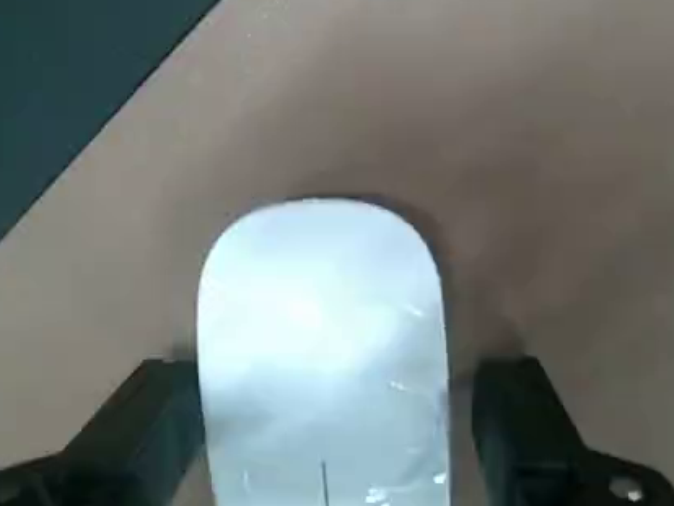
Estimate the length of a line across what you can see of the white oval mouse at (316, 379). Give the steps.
True size ~ 5.6 cm
Opposite edges: (201, 379), (446, 379)
Size in the image = 446 - 201 = 245 px
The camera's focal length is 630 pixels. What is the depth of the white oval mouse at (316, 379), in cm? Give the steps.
Depth = focal length * true size / size in the image = 630 * 5.6 / 245 = 14.4 cm
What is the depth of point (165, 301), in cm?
16.7
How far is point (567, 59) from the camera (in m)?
0.14
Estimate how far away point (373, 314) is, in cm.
13.9
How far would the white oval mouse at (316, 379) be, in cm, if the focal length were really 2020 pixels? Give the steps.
Depth = focal length * true size / size in the image = 2020 * 5.6 / 245 = 46.2 cm
